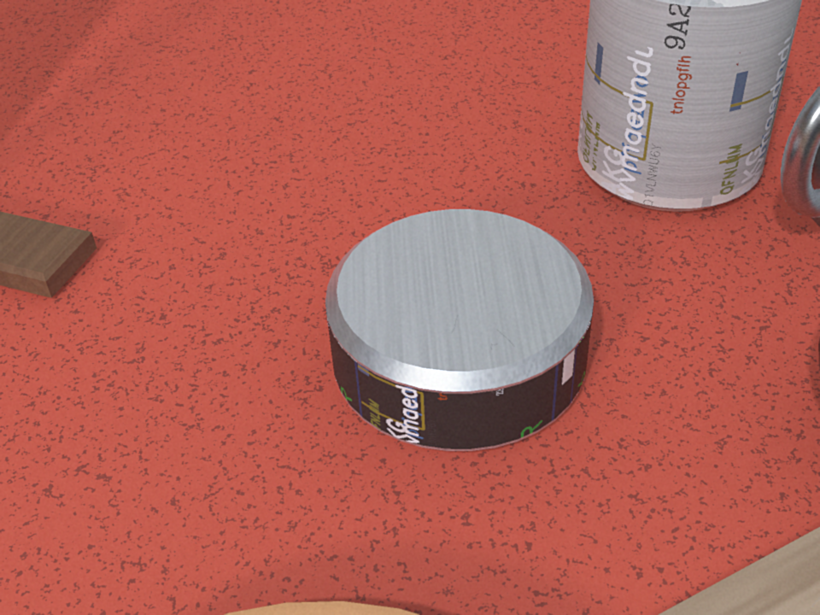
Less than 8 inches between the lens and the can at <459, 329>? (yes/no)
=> No
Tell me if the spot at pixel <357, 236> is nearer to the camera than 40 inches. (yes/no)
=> Yes
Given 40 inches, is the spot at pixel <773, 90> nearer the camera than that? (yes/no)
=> Yes
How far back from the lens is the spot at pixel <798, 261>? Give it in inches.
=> 15.2 inches
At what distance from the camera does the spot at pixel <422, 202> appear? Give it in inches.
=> 16.6 inches
